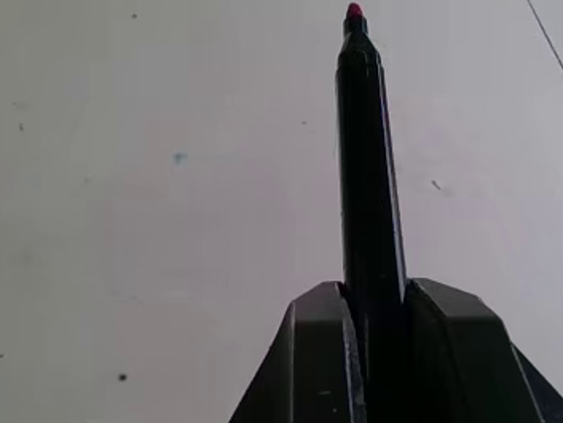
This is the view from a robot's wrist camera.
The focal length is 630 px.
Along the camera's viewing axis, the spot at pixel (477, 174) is 24.6 centimetres out.
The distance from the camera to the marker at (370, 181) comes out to 9.8 centimetres.
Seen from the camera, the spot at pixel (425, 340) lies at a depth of 7.6 centimetres.
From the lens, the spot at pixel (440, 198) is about 23.6 centimetres away.
